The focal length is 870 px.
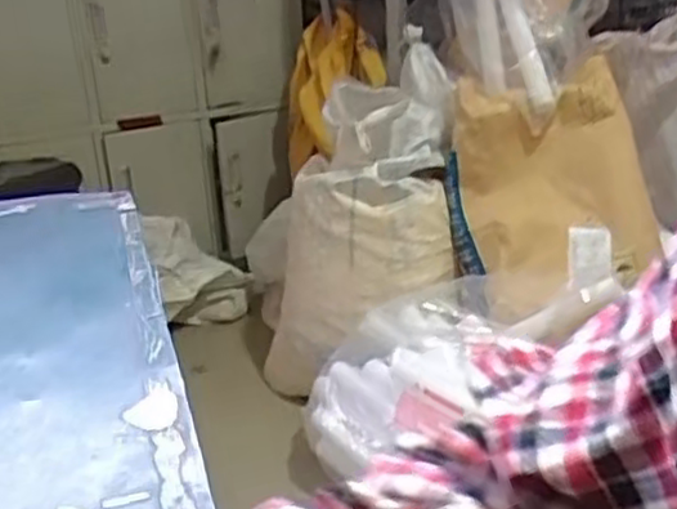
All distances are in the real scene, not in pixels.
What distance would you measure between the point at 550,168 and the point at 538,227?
123mm

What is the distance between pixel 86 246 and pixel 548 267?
111.1 centimetres

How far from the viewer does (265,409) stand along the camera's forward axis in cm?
210.3

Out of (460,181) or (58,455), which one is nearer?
(58,455)

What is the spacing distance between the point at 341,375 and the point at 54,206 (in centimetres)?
71.1

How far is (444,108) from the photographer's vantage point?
189.5cm

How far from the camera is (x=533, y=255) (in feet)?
5.791

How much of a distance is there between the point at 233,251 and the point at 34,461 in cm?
198.9

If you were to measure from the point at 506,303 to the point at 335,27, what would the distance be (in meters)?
1.151

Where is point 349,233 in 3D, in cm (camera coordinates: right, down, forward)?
(2.2, -4.2, 176.4)

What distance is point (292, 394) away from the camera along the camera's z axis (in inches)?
74.24

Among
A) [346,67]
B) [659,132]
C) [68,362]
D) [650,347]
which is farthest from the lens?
[346,67]

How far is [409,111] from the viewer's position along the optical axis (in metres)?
1.842

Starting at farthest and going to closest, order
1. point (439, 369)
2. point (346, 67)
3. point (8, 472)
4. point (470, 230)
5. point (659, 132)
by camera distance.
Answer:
point (346, 67), point (659, 132), point (470, 230), point (439, 369), point (8, 472)

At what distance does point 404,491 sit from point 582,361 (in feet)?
0.285

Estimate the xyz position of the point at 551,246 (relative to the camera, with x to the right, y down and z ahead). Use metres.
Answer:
(0.427, -0.016, 1.779)

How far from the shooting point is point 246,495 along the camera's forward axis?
1.964 m

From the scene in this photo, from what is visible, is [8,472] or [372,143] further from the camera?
[372,143]

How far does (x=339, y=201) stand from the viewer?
1.752 metres

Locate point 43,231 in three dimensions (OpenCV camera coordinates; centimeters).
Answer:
(-31.9, -2.5, 93.2)

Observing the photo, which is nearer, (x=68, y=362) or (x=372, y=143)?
(x=68, y=362)

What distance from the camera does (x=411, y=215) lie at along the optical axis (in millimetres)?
1799

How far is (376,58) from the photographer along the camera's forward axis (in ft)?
7.945
